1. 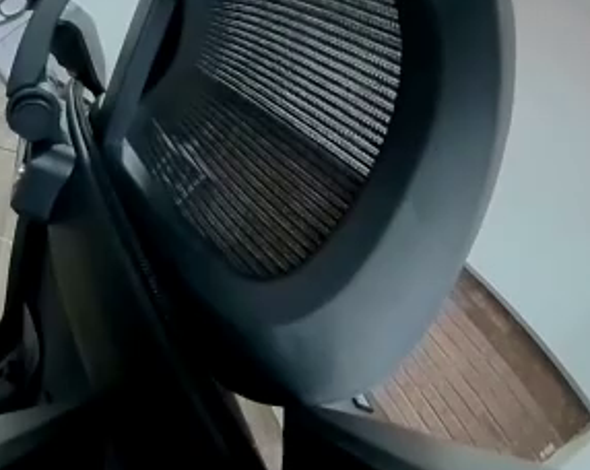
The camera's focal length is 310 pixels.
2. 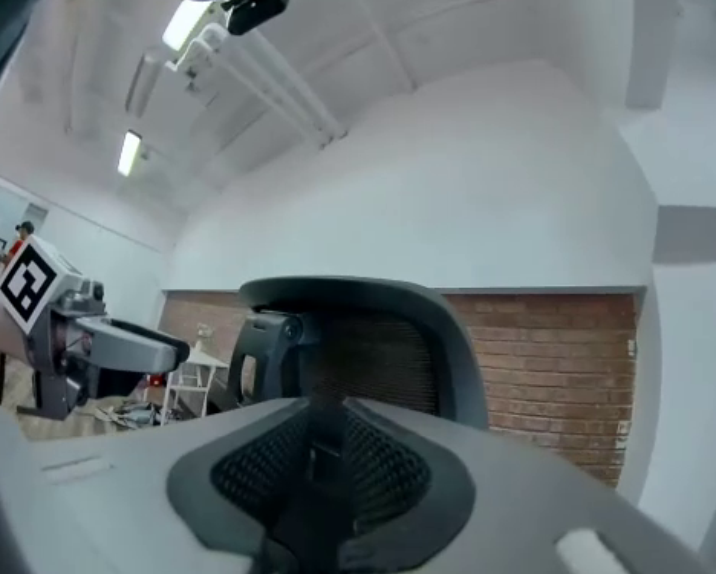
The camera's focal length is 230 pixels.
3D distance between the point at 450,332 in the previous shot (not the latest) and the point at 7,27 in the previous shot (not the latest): 1597mm
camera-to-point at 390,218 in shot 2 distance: 1271mm
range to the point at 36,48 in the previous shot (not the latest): 164mm
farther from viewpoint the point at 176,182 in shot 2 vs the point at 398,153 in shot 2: the point at 176,182 in shot 2
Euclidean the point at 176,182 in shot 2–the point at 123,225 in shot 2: 1365mm
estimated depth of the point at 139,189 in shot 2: 2965mm
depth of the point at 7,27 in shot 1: 175mm
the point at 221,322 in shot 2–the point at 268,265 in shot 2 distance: 962mm
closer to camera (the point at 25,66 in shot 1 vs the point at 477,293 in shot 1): the point at 25,66 in shot 1
